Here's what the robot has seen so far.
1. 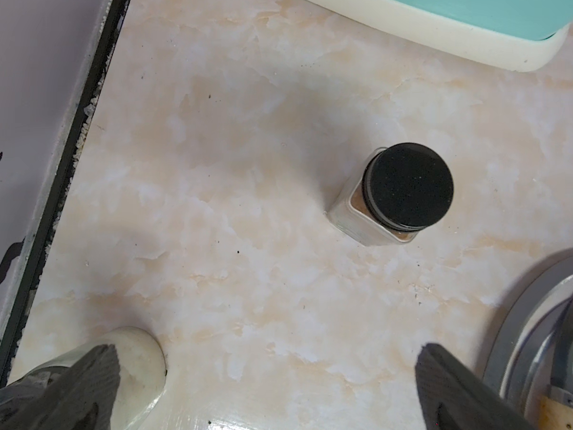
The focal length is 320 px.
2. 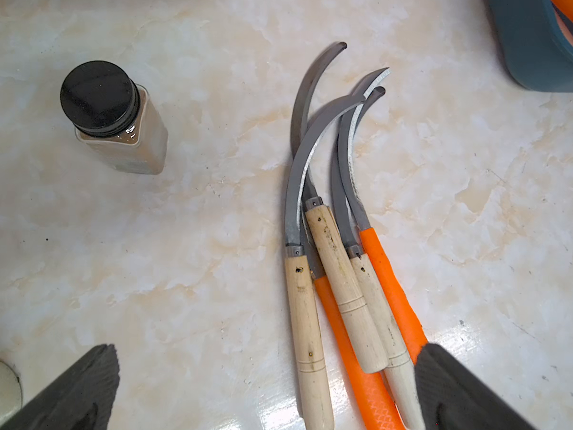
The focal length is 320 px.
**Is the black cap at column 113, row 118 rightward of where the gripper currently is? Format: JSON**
{"estimate": false}

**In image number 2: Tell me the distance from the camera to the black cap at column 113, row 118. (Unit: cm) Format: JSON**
{"estimate_cm": 18.9}

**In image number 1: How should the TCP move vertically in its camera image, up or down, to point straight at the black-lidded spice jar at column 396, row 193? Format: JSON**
{"estimate": "up"}

